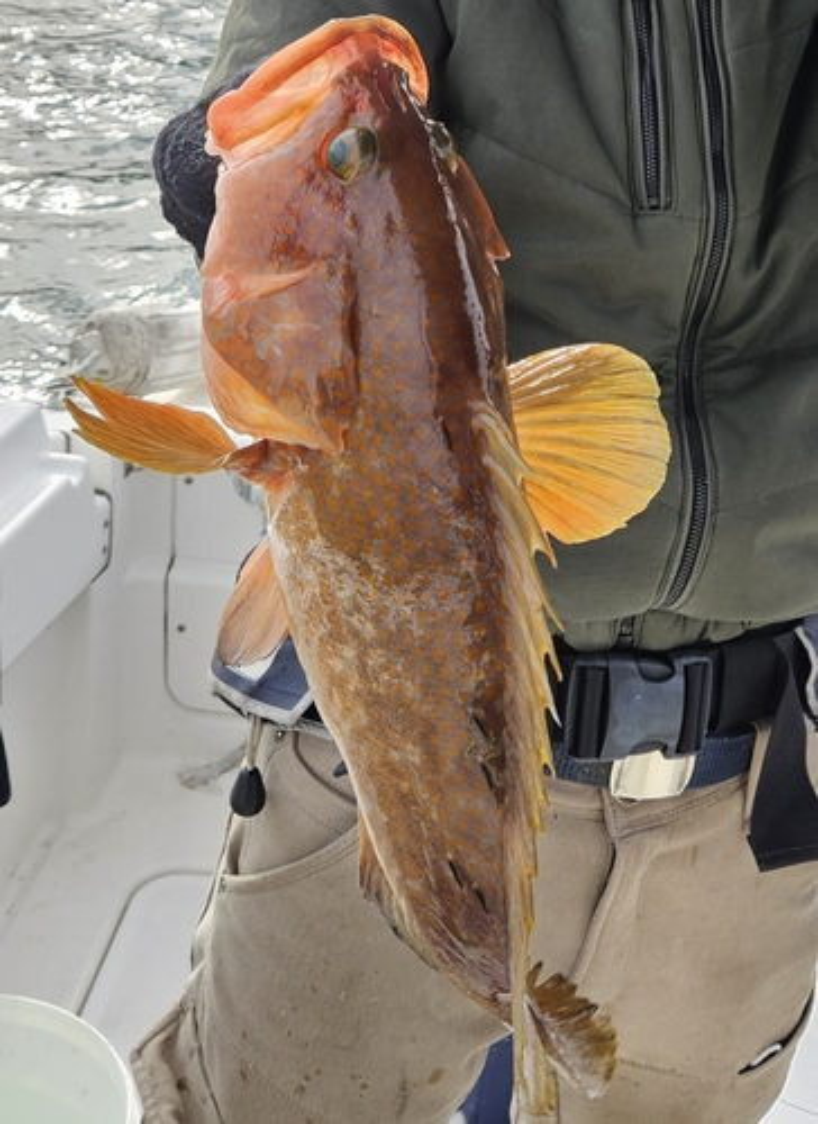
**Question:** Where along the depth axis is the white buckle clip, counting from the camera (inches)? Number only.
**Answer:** 53.2

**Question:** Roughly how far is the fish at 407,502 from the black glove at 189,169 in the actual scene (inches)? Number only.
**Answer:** 9.3

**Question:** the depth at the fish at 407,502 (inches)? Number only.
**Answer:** 36.5

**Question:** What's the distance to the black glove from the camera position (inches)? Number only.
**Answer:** 40.7

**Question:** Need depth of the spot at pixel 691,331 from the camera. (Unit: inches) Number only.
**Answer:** 48.5

